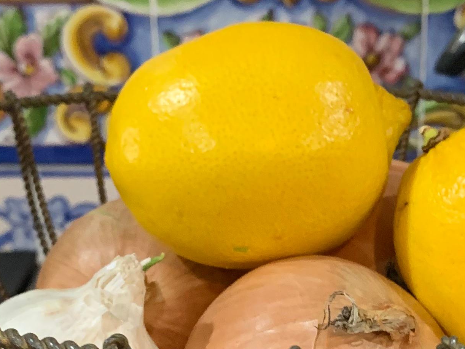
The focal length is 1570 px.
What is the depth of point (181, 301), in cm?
49.0
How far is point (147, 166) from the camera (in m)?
0.447
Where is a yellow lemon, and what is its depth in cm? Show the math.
Pixel: (252, 144)
Opposite edges: (107, 162), (408, 121)
Apparent span = √((408 − 107)² + (162 − 121)²) = 304 px
True span ≈ 8.7 cm
Distance = focal length × true span ÷ apparent span = 1570 × 8.7 ÷ 304 = 44.9 cm
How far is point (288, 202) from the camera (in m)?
0.445
